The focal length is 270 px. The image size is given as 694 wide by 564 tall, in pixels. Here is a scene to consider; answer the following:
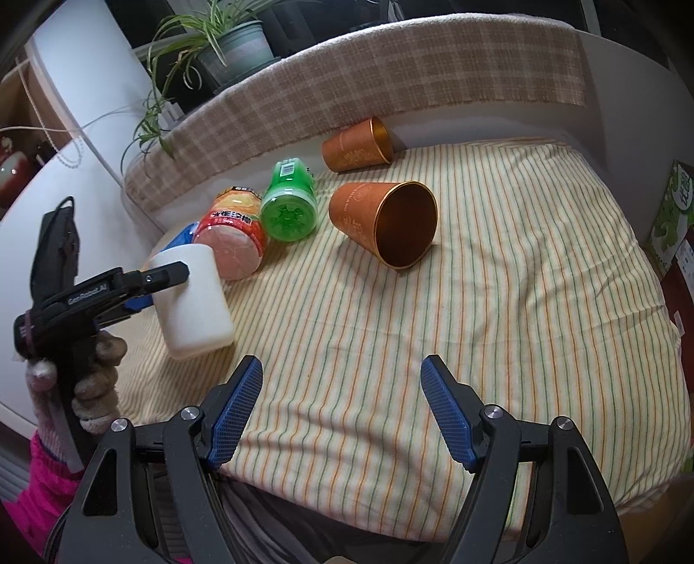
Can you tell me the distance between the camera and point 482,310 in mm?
175

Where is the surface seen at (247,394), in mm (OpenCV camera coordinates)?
(-37, 41, 93)

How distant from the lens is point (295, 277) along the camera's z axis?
26.9cm

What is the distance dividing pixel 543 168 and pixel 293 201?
289 mm

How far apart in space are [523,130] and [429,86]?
151 millimetres

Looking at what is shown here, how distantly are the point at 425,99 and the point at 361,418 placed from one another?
368 mm

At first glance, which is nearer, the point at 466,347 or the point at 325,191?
the point at 466,347

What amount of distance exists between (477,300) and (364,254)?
0.114 meters

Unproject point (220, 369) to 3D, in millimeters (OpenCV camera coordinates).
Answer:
(-120, 80, 235)

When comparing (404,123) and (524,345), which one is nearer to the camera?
(524,345)

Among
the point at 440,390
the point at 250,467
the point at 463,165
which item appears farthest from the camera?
the point at 463,165

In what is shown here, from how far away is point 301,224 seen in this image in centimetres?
28.8

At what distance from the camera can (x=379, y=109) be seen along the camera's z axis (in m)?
0.303

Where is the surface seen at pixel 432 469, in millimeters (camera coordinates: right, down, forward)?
(54, 107, 125)

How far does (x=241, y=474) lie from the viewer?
16.3cm

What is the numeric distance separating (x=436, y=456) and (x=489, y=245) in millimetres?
169

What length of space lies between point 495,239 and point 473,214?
0.039 metres

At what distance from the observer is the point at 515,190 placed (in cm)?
21.8

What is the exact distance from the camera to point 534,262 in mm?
174

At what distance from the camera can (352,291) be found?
23.1 centimetres

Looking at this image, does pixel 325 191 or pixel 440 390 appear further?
pixel 325 191

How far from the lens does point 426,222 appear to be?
22.2cm

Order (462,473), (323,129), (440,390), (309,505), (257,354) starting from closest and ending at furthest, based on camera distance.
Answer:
(440,390)
(462,473)
(309,505)
(257,354)
(323,129)
